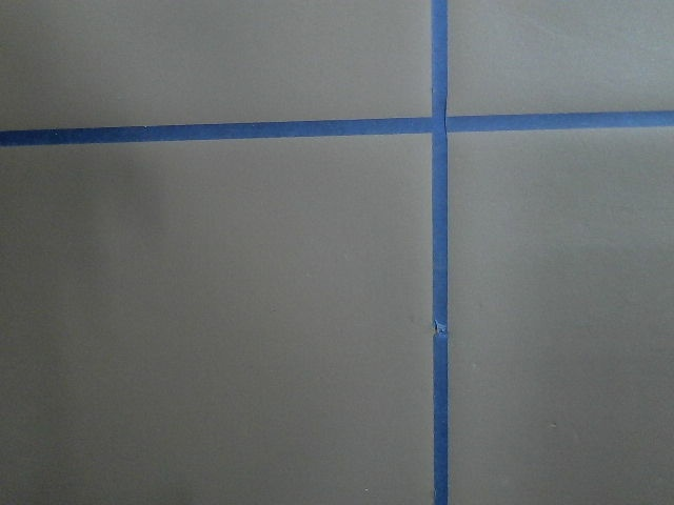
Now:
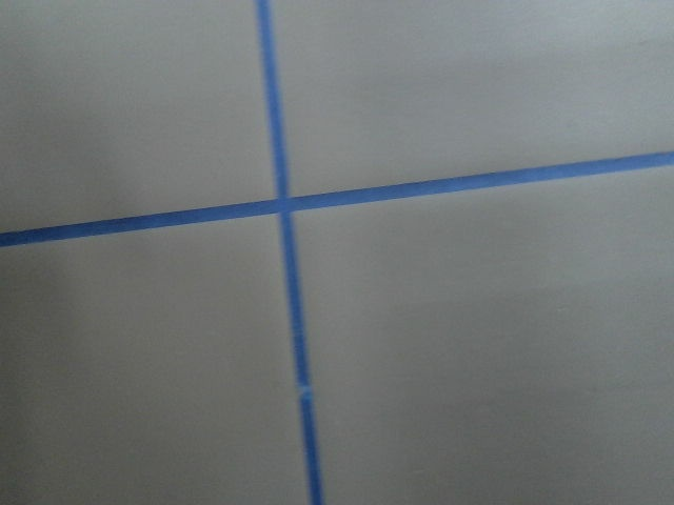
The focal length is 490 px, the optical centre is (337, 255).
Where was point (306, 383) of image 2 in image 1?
[443, 321]
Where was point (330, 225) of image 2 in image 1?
[486, 150]
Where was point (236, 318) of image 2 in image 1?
[374, 245]
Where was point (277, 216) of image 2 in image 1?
[429, 135]
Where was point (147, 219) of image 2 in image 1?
[288, 129]
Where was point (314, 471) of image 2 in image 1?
[441, 415]
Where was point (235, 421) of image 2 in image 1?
[362, 355]
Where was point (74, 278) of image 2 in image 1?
[202, 188]
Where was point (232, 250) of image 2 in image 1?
[376, 171]
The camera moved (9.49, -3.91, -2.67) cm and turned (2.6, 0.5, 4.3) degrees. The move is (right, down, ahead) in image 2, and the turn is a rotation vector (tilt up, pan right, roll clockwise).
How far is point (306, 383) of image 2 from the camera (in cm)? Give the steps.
Same point in image 1: (443, 321)
Lens distortion: small
Corrected for the turn = (443, 321) rotated by (-2.6, -0.5, -4.3) degrees = (445, 336)
Parallax in x = 445 - 306 = 139 px
Pixels from centre = 445 - 337 = 108 px
Depth = (focal length * move right - pixels from centre * move ahead) / parallax = (490 * 9.49 - 108 * (-2.67)) / 139 = (4650.1 - (-288.36)) / 139 = 4938.46 / 139 = 35.5 cm
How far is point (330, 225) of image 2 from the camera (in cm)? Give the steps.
Same point in image 1: (486, 150)
Lens distortion: small
Corrected for the turn = (486, 150) rotated by (-2.6, -0.5, -4.3) degrees = (473, 163)
Parallax in x = 473 - 330 = 143 px
Pixels from centre = 473 - 337 = 136 px
Depth = (focal length * move right - pixels from centre * move ahead) / parallax = (490 * 9.49 - 136 * (-2.67)) / 143 = (4650.1 - (-363.12)) / 143 = 5013.22 / 143 = 35.1 cm
